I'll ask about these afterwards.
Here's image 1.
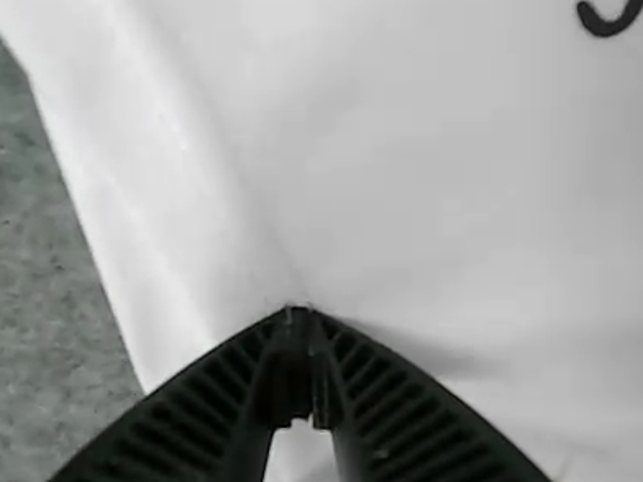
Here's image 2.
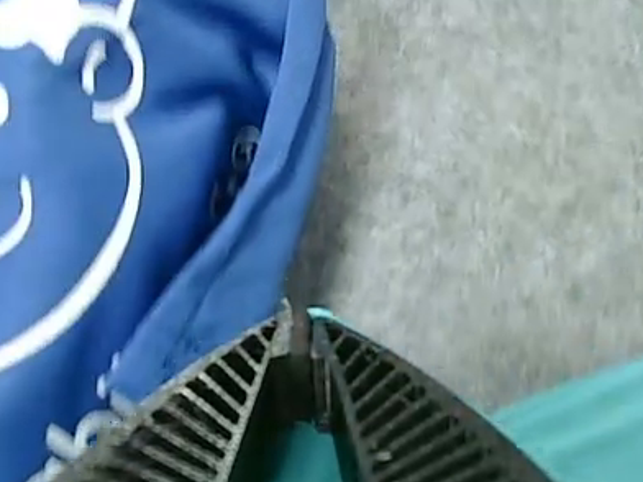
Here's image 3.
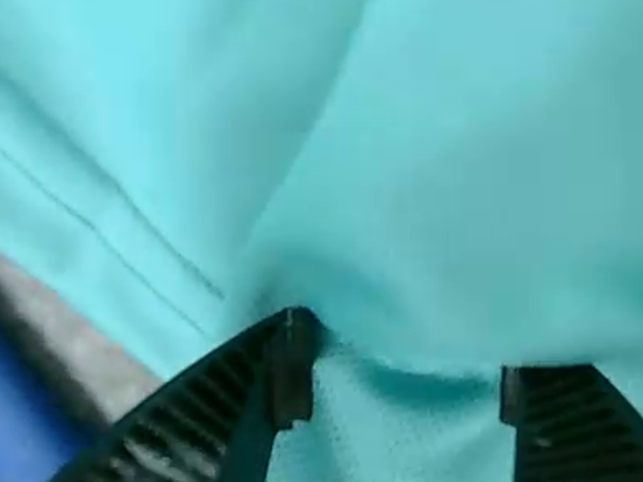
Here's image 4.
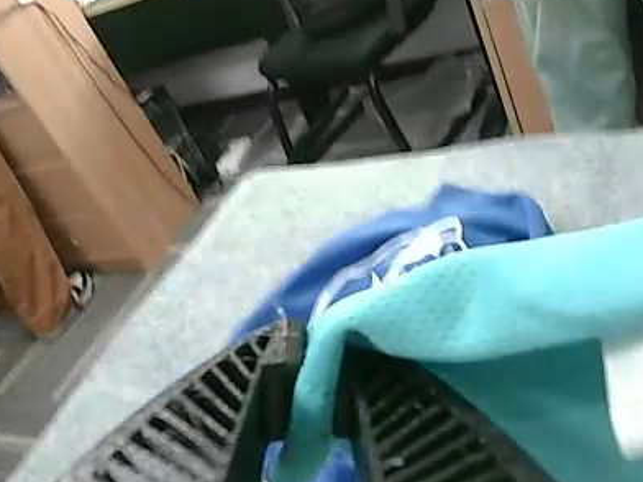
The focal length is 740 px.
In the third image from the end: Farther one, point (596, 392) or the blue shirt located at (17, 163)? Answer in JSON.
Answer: {"estimate": "point (596, 392)"}
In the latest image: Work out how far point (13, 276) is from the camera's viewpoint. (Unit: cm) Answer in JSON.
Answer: {"estimate_cm": 219.5}
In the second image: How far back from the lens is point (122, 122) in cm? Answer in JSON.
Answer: {"estimate_cm": 20.8}
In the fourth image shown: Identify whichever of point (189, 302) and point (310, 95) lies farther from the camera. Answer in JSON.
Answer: {"estimate": "point (310, 95)"}
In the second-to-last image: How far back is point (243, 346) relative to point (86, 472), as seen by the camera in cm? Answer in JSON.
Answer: {"estimate_cm": 2.3}
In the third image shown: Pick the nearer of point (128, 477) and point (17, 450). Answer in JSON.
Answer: {"estimate": "point (128, 477)"}
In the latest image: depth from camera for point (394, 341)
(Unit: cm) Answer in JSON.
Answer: {"estimate_cm": 11.8}
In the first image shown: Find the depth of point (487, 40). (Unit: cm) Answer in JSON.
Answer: {"estimate_cm": 10.8}
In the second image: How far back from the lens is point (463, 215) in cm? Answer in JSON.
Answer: {"estimate_cm": 25.6}
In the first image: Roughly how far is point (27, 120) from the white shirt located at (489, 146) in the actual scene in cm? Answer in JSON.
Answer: {"estimate_cm": 7.0}
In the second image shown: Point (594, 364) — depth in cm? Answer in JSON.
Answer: {"estimate_cm": 24.2}
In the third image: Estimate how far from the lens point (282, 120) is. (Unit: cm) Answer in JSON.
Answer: {"estimate_cm": 11.1}
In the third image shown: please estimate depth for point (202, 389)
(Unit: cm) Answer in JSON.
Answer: {"estimate_cm": 10.8}
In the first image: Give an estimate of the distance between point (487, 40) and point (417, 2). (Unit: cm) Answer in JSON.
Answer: {"estimate_cm": 1.2}
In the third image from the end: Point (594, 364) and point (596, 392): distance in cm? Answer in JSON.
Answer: {"estimate_cm": 1.0}
